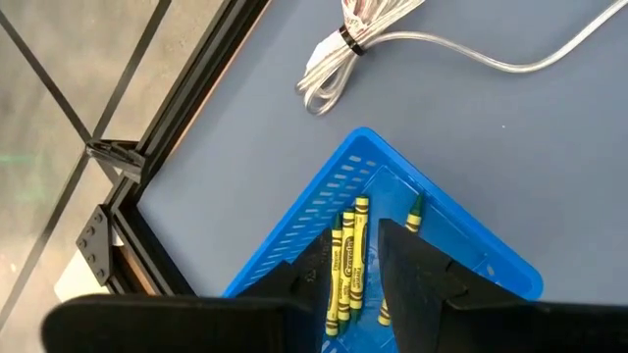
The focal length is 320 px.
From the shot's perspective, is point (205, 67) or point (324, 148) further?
point (205, 67)

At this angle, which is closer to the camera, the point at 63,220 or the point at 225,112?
the point at 225,112

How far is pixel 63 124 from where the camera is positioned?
67.55 inches

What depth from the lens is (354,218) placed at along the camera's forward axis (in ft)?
0.715

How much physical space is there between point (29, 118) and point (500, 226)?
249.2 cm

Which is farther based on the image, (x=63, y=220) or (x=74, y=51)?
(x=63, y=220)

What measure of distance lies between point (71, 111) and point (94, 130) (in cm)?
23.3

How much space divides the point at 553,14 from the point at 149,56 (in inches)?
61.89

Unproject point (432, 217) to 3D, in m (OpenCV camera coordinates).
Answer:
(0.073, 0.024, 0.202)

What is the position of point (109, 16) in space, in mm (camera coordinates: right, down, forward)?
(-997, -785, 1507)

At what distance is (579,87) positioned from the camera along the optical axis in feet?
0.560

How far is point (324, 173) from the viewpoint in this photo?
174mm

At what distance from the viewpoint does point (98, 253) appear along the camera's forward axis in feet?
1.052

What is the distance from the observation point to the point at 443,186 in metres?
0.202

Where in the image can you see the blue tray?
[471,244]

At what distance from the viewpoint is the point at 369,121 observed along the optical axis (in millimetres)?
220

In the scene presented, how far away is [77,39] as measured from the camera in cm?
162.4

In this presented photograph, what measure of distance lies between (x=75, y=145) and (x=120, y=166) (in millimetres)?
1783
